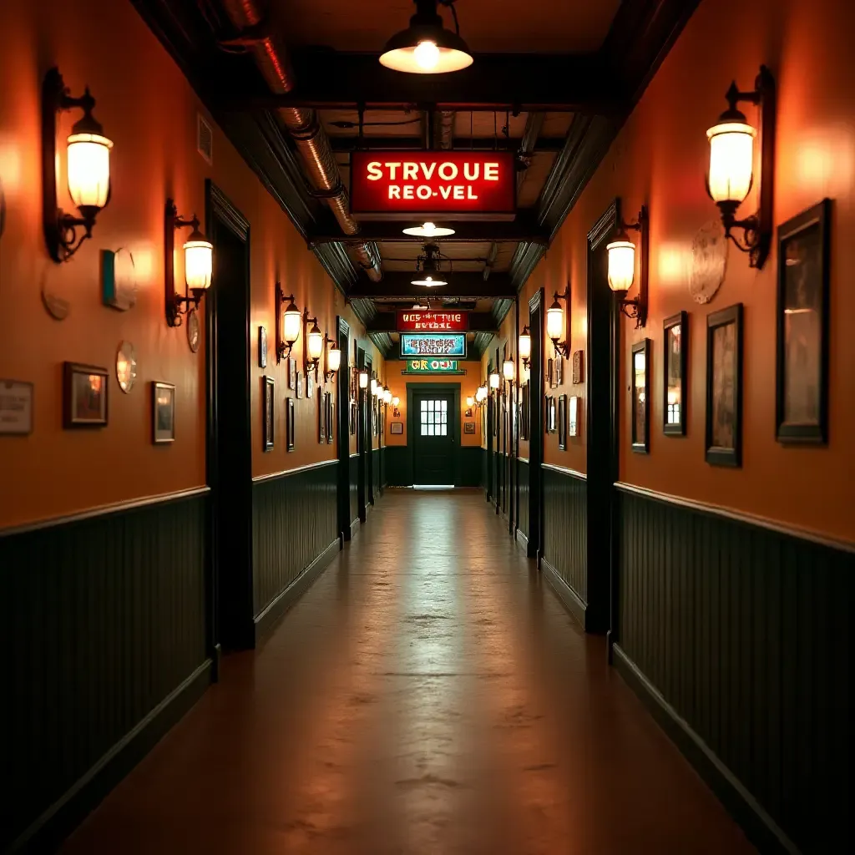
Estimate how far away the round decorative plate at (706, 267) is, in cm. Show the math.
Opposite edges: (711, 221), (706, 304)
True span ~ 35.9 cm
Span in pixels = sqrt((711 - 706)**2 + (304 - 221)**2) = 83 px
Focal length ~ 970 px
Distance = focal length * true span / span in pixels = 970 * 35.9 / 83 = 419.6 cm
